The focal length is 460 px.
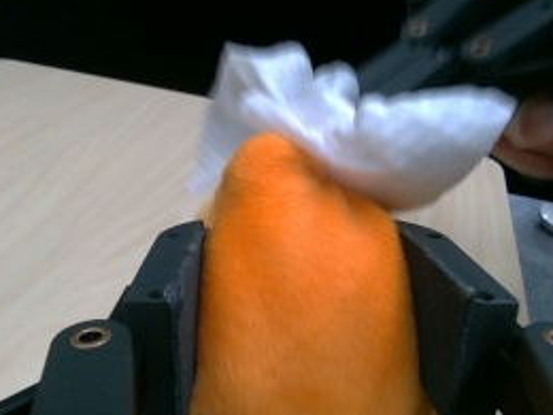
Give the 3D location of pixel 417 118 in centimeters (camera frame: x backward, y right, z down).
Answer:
(-10.6, 3.2, -2.0)

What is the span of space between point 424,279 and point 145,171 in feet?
1.051

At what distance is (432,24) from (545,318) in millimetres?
1300

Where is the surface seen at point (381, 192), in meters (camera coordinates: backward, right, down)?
(-0.098, 0.022, -0.003)

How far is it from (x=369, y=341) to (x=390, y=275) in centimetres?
1.4

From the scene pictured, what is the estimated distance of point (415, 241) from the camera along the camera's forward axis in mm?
93

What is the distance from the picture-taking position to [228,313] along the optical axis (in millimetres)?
85

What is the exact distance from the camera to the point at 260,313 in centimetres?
8.4

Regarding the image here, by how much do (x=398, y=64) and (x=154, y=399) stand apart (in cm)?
9.8

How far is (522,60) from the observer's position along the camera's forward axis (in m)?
0.127

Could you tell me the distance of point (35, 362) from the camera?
0.720 feet

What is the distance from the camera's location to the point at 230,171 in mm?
107

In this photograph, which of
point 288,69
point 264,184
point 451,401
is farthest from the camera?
point 288,69

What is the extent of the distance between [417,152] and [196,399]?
0.072 meters

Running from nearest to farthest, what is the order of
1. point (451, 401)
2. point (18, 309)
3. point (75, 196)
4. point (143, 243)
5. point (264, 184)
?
point (451, 401) → point (264, 184) → point (18, 309) → point (143, 243) → point (75, 196)

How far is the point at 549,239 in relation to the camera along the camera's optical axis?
4.914 ft

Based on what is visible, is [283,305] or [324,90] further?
[324,90]

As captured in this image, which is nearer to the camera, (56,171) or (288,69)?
(288,69)

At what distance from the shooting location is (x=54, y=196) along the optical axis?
0.335m

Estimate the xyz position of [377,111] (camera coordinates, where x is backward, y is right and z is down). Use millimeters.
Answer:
(-109, 23, -22)

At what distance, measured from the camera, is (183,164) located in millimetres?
388

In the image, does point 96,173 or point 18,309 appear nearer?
point 18,309

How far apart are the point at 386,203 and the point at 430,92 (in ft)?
0.133
